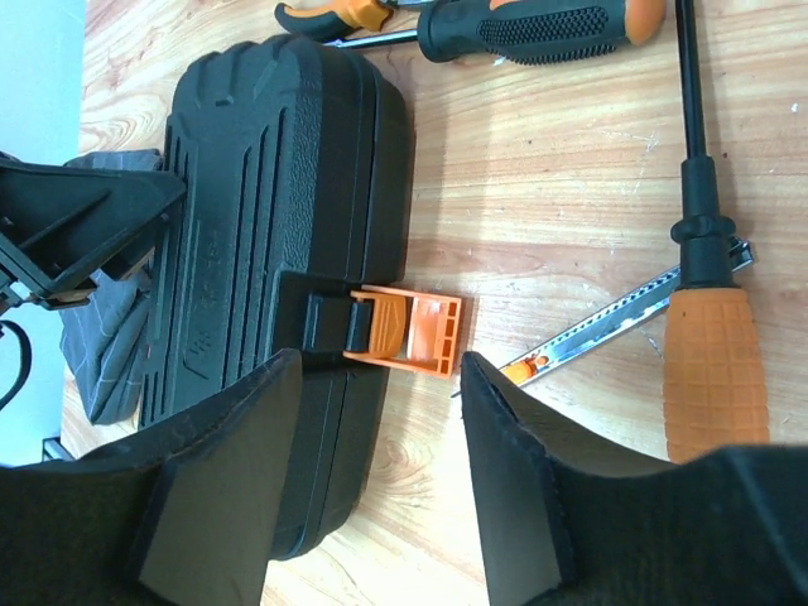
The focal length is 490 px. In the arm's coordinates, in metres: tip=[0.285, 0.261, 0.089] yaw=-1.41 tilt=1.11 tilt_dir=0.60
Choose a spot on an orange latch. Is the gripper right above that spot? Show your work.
Orange latch: at (431, 352)
Spot straight below the gripper: (504, 356)
Gap right in the picture ~ -0.032 m
Gap up in the picture ~ 0.001 m
Picture right, in the arm's axes = (cos(yaw), sin(yaw)) = (cos(-1.41), sin(-1.41)) = (0.160, -0.987)
Picture up, in the arm's axes = (-sin(yaw), cos(yaw)) = (0.987, 0.160)
Move = gap right * picture right + gap up * picture up = -0.032 * (0.160, -0.987) + 0.001 * (0.987, 0.160) = (-0.004, 0.032) m
Goal = tip + move = (0.285, 0.261) + (-0.004, 0.032) = (0.281, 0.293) m
Length of the move = sqrt((-0.004)**2 + 0.032**2) = 0.032 m
Lined up (within 0.02 m)? 0.032 >= 0.02, so no
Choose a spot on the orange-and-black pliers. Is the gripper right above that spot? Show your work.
Orange-and-black pliers: at (323, 24)
Spot straight below the gripper: (504, 356)
Gap right in the picture ~ -0.095 m
Gap up in the picture ~ 0.178 m
Picture right, in the arm's axes = (cos(yaw), sin(yaw)) = (cos(-1.41), sin(-1.41)) = (0.160, -0.987)
Picture up, in the arm's axes = (-sin(yaw), cos(yaw)) = (0.987, 0.160)
Move = gap right * picture right + gap up * picture up = -0.095 * (0.160, -0.987) + 0.178 * (0.987, 0.160) = (0.160, 0.122) m
Goal = tip + move = (0.285, 0.261) + (0.160, 0.122) = (0.445, 0.383) m
Length of the move = sqrt(0.160**2 + 0.122**2) = 0.201 m
Lined up (within 0.02 m)? 0.201 >= 0.02, so no
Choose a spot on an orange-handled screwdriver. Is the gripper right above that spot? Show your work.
Orange-handled screwdriver: at (713, 390)
Spot straight below the gripper: (504, 356)
Gap right in the picture ~ 0.080 m
Gap up in the picture ~ -0.008 m
Picture right, in the arm's axes = (cos(yaw), sin(yaw)) = (cos(-1.41), sin(-1.41)) = (0.160, -0.987)
Picture up, in the arm's axes = (-sin(yaw), cos(yaw)) = (0.987, 0.160)
Move = gap right * picture right + gap up * picture up = 0.080 * (0.160, -0.987) + (-0.008) * (0.987, 0.160) = (0.005, -0.080) m
Goal = tip + move = (0.285, 0.261) + (0.005, -0.080) = (0.290, 0.181) m
Length of the move = sqrt(0.005**2 + (-0.080)**2) = 0.080 m
Lined up (within 0.02 m)? 0.080 >= 0.02, so no
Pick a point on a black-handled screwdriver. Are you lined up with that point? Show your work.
Black-handled screwdriver: at (532, 32)
Spot straight below the gripper: (504, 356)
Gap right in the picture ~ 0.028 m
Gap up in the picture ~ 0.119 m
Picture right, in the arm's axes = (cos(yaw), sin(yaw)) = (cos(-1.41), sin(-1.41)) = (0.160, -0.987)
Picture up, in the arm's axes = (-sin(yaw), cos(yaw)) = (0.987, 0.160)
Move = gap right * picture right + gap up * picture up = 0.028 * (0.160, -0.987) + 0.119 * (0.987, 0.160) = (0.122, -0.009) m
Goal = tip + move = (0.285, 0.261) + (0.122, -0.009) = (0.407, 0.252) m
Length of the move = sqrt(0.122**2 + (-0.009)**2) = 0.122 m
Lined up (within 0.02 m)? 0.122 >= 0.02, so no
